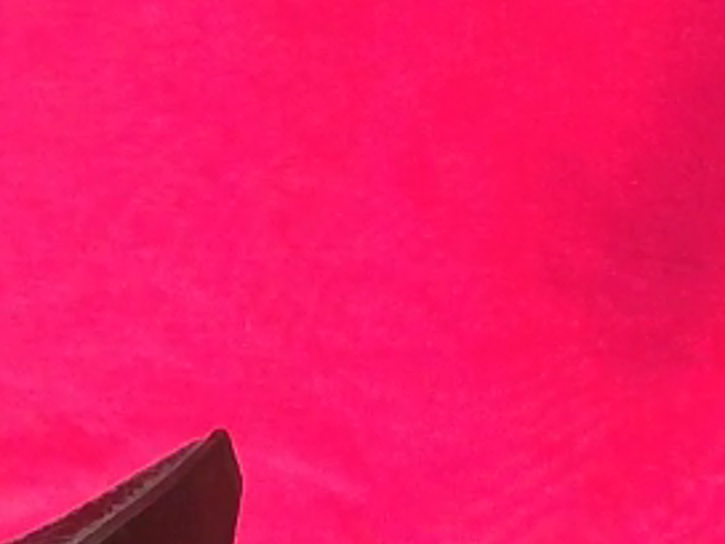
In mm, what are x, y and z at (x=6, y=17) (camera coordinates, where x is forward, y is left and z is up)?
(222, 69, 50)

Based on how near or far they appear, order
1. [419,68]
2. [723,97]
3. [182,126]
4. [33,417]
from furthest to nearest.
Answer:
1. [33,417]
2. [182,126]
3. [419,68]
4. [723,97]

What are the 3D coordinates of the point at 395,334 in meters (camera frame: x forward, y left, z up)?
(0.206, -0.007, -0.012)

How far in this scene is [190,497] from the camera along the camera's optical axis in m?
0.135

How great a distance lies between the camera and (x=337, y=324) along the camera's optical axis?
0.693 ft

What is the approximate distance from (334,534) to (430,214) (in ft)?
0.247

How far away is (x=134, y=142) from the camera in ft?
0.716

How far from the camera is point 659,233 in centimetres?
18.0

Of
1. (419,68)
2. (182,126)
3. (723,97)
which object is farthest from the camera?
(182,126)

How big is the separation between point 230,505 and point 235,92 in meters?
0.086

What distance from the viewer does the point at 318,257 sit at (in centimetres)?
20.9

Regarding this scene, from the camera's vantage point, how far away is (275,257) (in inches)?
8.37

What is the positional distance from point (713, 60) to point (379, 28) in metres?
0.060

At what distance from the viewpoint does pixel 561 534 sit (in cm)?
20.3

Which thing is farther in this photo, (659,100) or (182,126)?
(182,126)

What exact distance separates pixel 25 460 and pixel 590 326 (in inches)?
5.46

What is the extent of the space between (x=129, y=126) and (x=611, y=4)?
3.90 inches

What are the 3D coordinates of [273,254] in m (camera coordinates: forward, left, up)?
(0.213, 0.017, 0.003)

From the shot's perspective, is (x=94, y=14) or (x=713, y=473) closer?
(x=713, y=473)

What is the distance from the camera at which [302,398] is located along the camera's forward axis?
21.9cm

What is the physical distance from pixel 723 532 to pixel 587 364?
0.042 m

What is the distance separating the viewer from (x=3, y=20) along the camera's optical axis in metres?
0.222

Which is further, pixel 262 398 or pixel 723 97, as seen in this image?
pixel 262 398
